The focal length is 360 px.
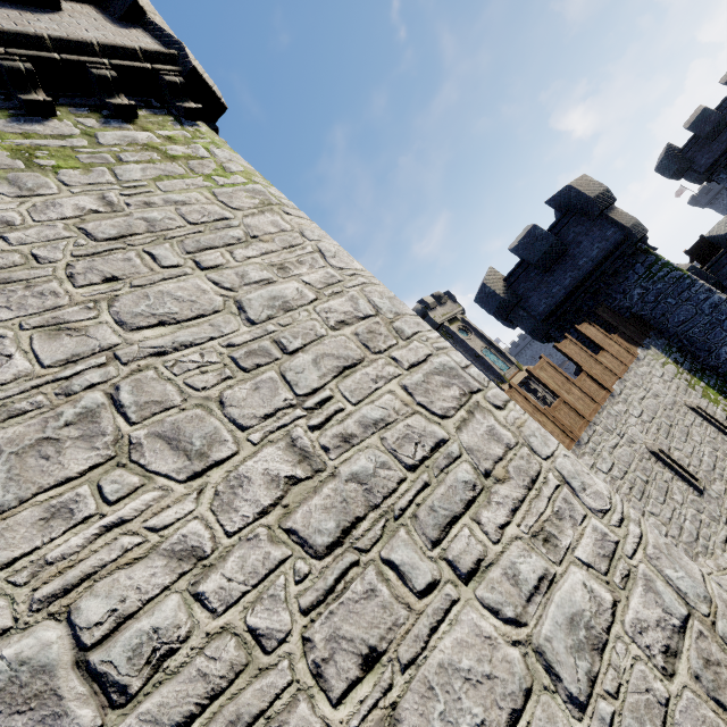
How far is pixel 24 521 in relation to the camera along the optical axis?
2.02 metres

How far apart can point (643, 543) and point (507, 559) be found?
1.39m

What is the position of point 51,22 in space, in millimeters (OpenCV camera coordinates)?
(-4839, -5297, 5641)

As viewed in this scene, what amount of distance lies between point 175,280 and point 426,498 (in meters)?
3.04

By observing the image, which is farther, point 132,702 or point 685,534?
point 685,534

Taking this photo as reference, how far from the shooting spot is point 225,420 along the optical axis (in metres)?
2.74

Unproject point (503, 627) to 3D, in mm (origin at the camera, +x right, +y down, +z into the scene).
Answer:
(908, 1710, 2354)

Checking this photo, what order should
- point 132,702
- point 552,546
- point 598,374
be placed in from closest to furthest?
point 132,702 → point 552,546 → point 598,374

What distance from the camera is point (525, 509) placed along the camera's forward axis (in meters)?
2.96

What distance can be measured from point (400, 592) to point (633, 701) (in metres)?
1.61

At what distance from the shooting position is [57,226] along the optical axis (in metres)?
3.54

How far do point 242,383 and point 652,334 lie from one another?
677 inches

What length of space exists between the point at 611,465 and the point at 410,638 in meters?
9.43

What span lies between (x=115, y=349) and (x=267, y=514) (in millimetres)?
1786

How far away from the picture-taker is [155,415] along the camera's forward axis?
261 centimetres

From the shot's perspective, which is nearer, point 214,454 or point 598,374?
point 214,454

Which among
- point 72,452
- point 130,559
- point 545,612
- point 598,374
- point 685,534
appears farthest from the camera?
point 598,374

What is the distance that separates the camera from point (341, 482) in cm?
268

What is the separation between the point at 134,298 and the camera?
3.24 m

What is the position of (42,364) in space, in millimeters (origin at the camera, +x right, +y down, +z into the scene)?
(-2317, 4, 2625)

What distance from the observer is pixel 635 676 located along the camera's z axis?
2.38m

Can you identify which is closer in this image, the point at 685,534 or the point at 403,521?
the point at 403,521

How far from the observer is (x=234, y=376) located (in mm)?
3008
